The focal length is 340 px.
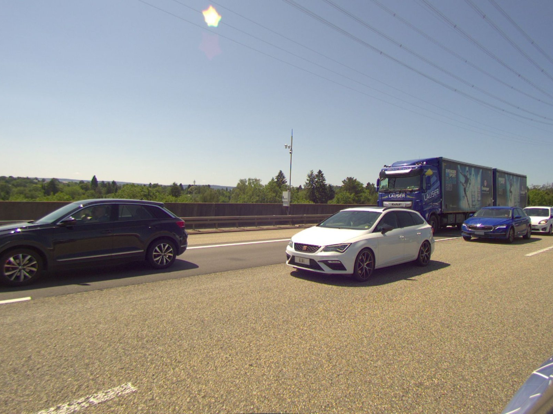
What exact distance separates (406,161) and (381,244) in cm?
1198

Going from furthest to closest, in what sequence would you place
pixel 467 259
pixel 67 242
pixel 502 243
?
1. pixel 502 243
2. pixel 467 259
3. pixel 67 242

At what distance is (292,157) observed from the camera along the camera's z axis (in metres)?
21.8

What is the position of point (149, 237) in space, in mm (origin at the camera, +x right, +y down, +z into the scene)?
(-2779, 634, 7437)

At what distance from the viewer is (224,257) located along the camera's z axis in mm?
9219

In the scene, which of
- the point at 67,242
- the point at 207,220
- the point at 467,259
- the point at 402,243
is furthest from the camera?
the point at 207,220

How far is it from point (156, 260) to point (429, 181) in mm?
13885

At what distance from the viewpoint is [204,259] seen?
8.84 metres

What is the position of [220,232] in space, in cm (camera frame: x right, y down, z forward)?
(-278, 120, 1694)

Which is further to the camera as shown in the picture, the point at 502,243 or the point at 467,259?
the point at 502,243

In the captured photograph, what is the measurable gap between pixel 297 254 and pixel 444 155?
1461 centimetres

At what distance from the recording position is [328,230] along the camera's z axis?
7147 millimetres

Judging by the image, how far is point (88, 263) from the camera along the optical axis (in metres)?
6.65

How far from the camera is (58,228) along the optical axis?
6.32 metres

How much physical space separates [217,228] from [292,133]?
26.5ft

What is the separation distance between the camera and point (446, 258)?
966 centimetres

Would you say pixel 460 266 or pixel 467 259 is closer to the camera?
pixel 460 266

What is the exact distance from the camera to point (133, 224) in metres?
7.21

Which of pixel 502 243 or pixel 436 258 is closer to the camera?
pixel 436 258

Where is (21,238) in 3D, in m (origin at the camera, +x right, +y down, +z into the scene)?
(-4.45, 0.53, 5.91)

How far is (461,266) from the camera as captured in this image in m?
8.45

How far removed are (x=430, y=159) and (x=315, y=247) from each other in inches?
528

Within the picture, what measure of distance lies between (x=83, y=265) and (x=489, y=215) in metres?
15.4
